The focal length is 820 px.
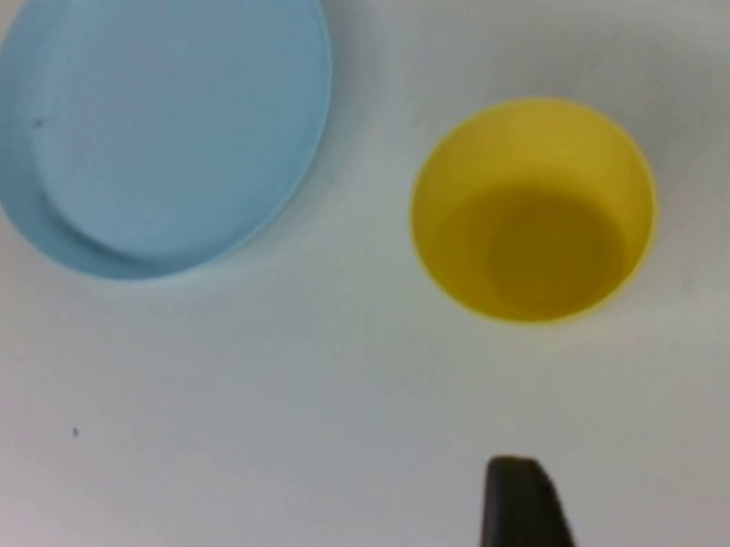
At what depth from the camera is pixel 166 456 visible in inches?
15.12

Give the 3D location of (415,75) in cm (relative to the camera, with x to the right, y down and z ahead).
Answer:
(2.4, -9.4, 39.3)

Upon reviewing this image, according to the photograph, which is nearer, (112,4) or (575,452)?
(575,452)

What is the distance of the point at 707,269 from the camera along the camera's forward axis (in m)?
0.344

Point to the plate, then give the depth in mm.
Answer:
(158,110), 420 mm

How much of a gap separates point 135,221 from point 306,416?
0.435 feet

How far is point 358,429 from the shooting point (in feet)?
1.196

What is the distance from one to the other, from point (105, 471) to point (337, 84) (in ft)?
0.716

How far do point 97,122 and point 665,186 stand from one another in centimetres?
27.9

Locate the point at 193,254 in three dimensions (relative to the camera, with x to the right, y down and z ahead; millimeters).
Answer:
(-84, -9, 398)

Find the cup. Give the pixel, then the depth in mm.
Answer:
(532, 212), 358 mm

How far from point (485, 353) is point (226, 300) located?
0.413ft

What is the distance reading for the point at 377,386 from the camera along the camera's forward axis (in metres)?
0.366

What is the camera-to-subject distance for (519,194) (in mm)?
357

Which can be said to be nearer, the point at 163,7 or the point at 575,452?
the point at 575,452

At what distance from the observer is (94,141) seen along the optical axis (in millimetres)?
425

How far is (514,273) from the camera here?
0.355 meters

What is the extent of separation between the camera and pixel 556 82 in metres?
0.378
